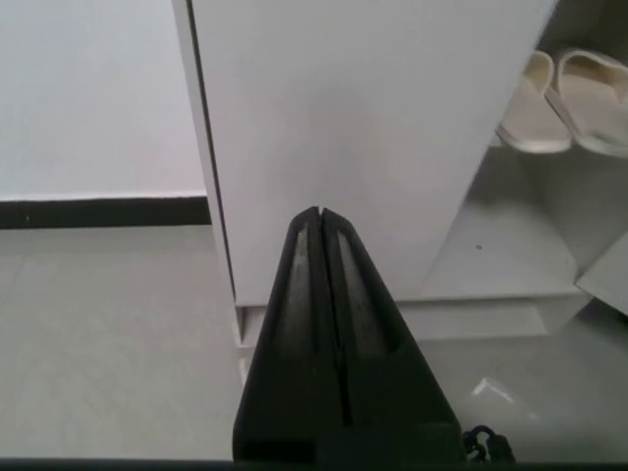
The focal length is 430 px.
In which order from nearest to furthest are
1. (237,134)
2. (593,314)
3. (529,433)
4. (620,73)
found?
(237,134), (620,73), (529,433), (593,314)

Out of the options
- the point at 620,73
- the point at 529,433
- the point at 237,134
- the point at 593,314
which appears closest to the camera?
the point at 237,134

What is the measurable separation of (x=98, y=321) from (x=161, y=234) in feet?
0.49

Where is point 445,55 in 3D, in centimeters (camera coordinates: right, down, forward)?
(7.5, -10.5, 25.4)

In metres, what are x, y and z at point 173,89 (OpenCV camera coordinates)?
(-0.164, -0.169, 0.483)

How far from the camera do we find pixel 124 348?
0.52m

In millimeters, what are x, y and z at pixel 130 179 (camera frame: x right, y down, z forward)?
(-255, -77, 571)

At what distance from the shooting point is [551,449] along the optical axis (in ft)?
1.62

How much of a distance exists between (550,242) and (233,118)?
1.352 ft

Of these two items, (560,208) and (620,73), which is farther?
(560,208)

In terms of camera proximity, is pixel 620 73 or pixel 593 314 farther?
pixel 593 314

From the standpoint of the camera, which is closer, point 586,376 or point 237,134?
point 237,134

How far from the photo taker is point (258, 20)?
8.86 inches

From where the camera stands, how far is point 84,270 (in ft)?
1.90

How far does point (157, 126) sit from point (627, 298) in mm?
548

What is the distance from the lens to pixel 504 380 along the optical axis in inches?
21.25

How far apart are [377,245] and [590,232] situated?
25.0cm

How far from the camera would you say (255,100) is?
0.26 m

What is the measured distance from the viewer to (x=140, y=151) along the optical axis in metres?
0.54

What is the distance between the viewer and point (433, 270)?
1.578 feet

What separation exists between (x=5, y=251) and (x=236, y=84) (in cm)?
53.6

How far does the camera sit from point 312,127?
0.28 metres

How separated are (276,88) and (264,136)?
0.04m
